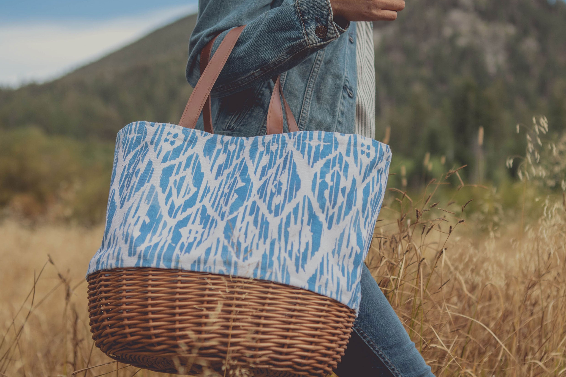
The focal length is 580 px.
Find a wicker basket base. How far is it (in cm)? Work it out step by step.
Position in the image: (217, 324)
Edge pixels: (91, 310), (348, 339)
Span in pixels = √((348 − 91)² + (339 − 310)²) = 259 px
Real span ≈ 37.0 cm
Depth = focal length × real span / span in pixels = 580 × 37.0 / 259 = 82.9 cm
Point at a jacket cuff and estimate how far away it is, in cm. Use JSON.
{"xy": [318, 16], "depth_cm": 95.9}
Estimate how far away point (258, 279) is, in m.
0.846
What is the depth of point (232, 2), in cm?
100.6
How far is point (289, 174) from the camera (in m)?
0.894
